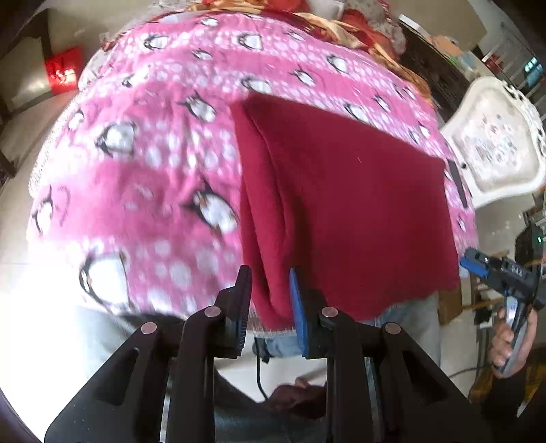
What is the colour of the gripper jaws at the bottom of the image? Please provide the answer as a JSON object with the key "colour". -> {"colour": "black"}
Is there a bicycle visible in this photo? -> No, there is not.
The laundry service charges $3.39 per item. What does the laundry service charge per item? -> The laundry service charges $3.39 per item.
Which one is less deep in the scene, pixel (178,146) or pixel (328,139)? Tell me briefly. -> Pixel (178,146), I think.
What's the depth to pixel (357,309)? Roughly is fine. Tell me briefly. -> Approximately 183 mm.
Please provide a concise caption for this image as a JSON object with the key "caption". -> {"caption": "A robotic gripper facing a dark red cloth laid on a pink penguin-patterned cover"}
camera distance: pixel (369,95) less than the pink penguin blanket at (153,170)? -> No.
depth check: pixel (150,309) vs the dark red cloth at (358,204), which is farther
Tell me briefly. -> That would be the dark red cloth at (358,204).
